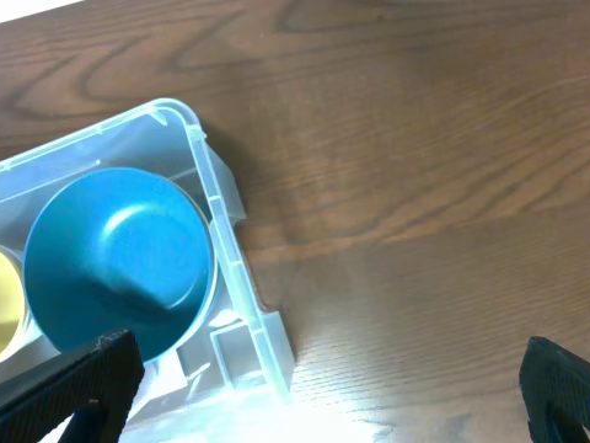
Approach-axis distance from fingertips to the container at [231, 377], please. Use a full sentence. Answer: To be level with the container at [231, 377], the gripper must still advance 23.4 centimetres.
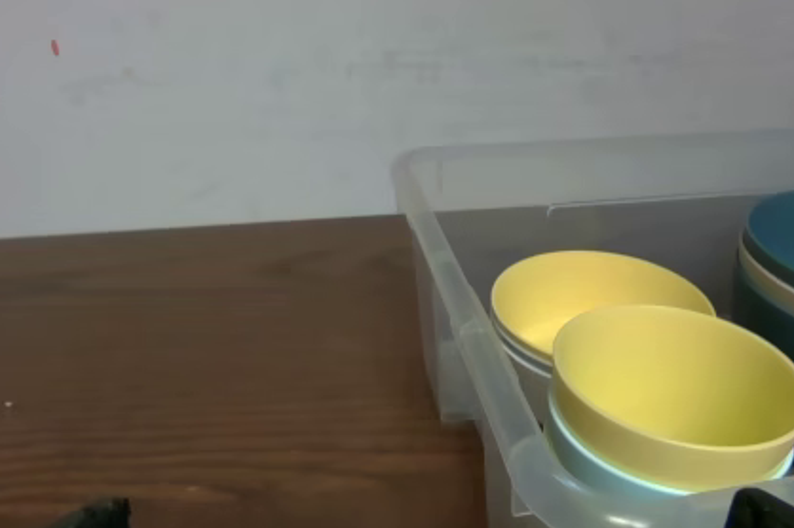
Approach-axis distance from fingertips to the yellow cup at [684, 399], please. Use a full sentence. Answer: To be level with the yellow cup at [684, 399], the gripper must still advance 11.2 centimetres.
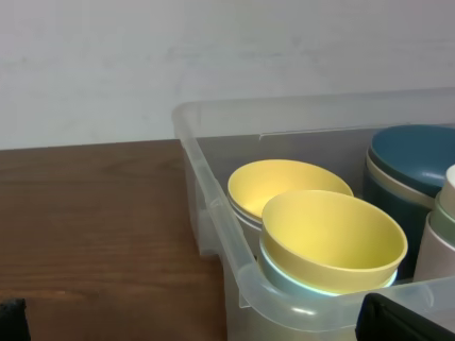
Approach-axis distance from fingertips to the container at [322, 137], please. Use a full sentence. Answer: To be level with the container at [322, 137], the gripper must still advance 31.8 centimetres.
